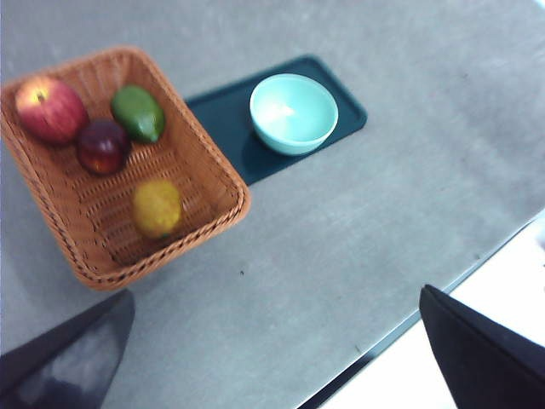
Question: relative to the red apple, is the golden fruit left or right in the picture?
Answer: right

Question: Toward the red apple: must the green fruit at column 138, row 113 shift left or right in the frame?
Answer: left

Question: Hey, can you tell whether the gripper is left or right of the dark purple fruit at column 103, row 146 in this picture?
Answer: right

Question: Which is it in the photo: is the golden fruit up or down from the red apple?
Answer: down

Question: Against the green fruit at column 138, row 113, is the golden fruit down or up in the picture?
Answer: down

